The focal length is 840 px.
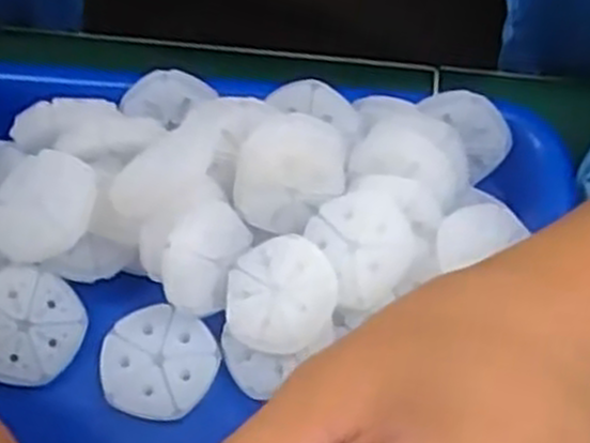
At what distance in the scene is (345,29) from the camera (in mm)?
370

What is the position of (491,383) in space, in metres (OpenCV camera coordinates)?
(0.040, 0.033, 0.168)

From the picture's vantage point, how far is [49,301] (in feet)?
0.923

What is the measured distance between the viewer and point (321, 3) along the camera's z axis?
0.366 metres

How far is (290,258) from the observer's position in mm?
269

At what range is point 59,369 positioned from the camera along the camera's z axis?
0.280 metres

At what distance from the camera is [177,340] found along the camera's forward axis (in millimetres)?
279

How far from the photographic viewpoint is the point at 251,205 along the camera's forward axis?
283 millimetres

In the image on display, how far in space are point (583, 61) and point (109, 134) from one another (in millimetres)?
197

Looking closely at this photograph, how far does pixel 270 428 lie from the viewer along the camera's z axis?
0.183 metres

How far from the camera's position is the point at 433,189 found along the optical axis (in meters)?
0.279

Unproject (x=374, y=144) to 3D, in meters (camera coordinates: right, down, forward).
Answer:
(0.028, -0.026, 0.287)

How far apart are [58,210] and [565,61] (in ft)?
0.708

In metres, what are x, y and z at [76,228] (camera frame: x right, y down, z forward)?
(-0.070, 0.002, 0.271)
